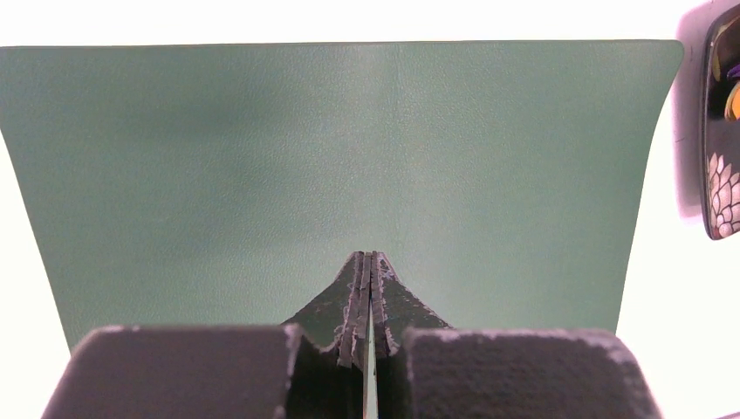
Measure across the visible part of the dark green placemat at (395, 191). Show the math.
True size ≈ 44.1 cm
Edge pixels: (24, 196), (640, 188)
Size in pixels = √((640 - 24)² + (196 - 188)²) = 616 px
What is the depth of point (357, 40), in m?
0.235
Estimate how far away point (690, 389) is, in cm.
42.4
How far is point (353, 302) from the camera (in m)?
0.093
